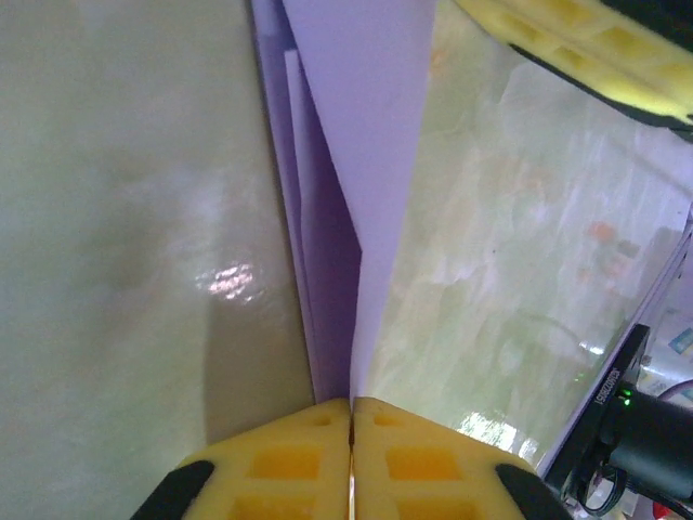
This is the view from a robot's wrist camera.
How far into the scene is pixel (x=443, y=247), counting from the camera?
108 millimeters

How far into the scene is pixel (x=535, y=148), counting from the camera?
134 millimeters

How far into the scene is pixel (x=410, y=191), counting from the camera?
93 millimeters

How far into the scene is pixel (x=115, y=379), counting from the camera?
57 millimeters

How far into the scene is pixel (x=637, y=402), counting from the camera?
309 millimeters

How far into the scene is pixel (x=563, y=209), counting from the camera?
166 millimeters

